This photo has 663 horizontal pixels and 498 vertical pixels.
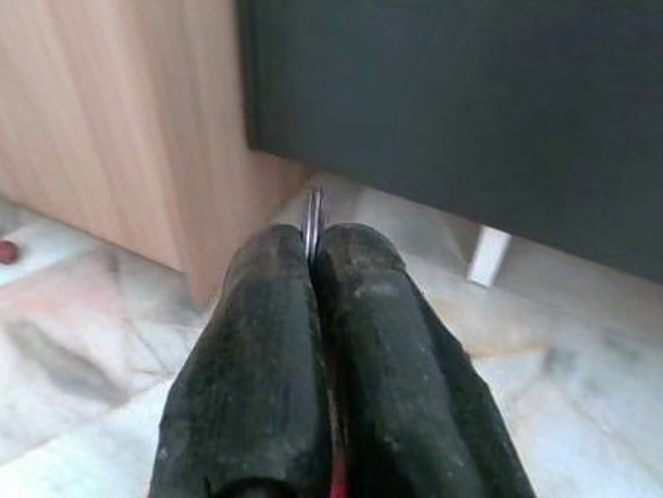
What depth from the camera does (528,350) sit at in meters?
0.937

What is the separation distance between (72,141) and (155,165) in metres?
0.139

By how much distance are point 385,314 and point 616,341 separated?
0.996 meters

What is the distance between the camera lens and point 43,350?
2.909 ft

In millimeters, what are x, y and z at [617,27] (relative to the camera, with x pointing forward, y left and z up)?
(566, -256, 199)

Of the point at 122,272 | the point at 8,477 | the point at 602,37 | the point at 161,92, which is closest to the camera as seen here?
the point at 602,37

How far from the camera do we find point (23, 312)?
3.052ft

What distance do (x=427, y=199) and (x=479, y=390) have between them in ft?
2.481

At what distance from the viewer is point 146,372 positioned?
871mm

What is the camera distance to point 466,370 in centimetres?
6.4

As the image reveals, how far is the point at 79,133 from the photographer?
75.0cm

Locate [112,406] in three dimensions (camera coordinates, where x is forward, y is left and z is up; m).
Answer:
(0.830, 0.316, -0.227)

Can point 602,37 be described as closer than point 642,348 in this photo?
Yes

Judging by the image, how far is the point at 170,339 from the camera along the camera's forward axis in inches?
35.84

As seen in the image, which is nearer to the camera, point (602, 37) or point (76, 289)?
point (602, 37)

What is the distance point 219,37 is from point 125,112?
14.7 centimetres

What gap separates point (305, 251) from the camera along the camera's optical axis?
8.8 centimetres
